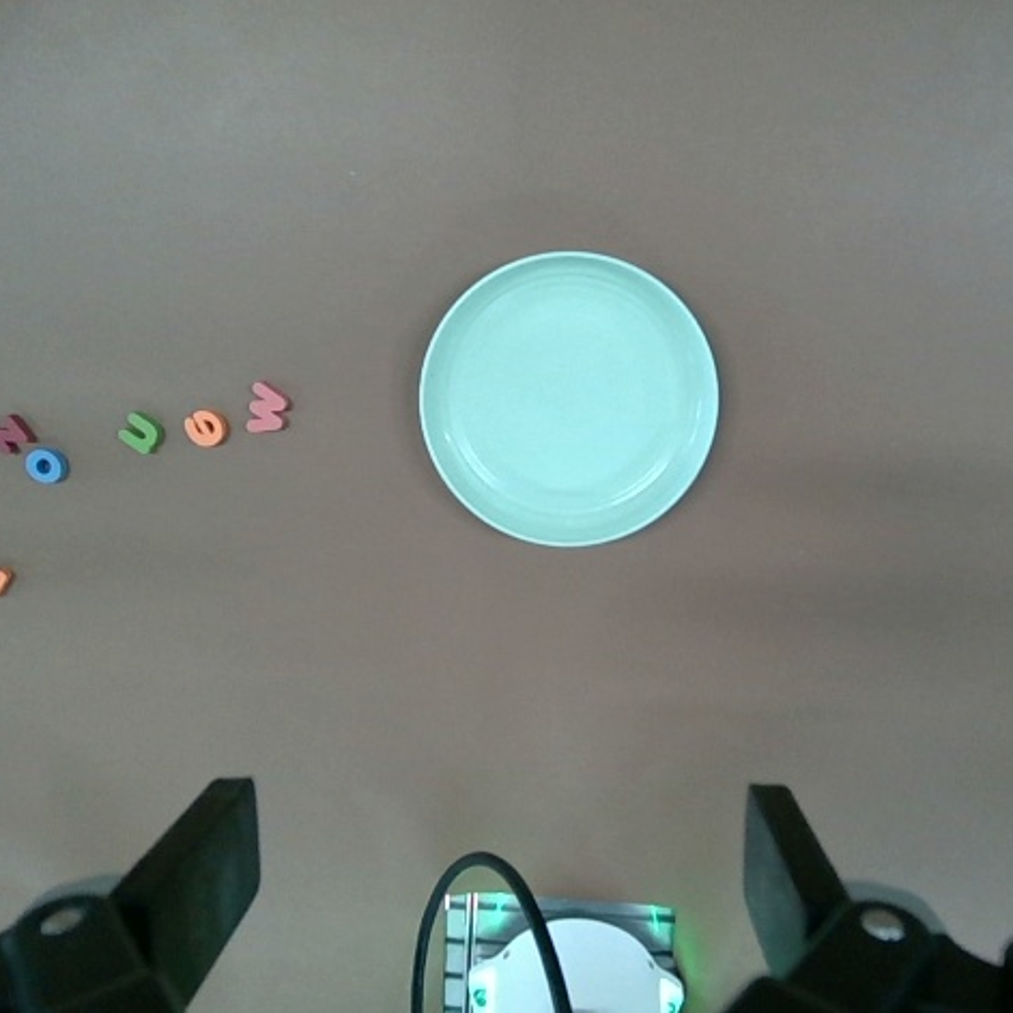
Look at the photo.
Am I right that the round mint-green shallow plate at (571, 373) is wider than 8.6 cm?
yes
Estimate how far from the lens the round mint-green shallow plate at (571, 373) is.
It's 56.9 cm away.
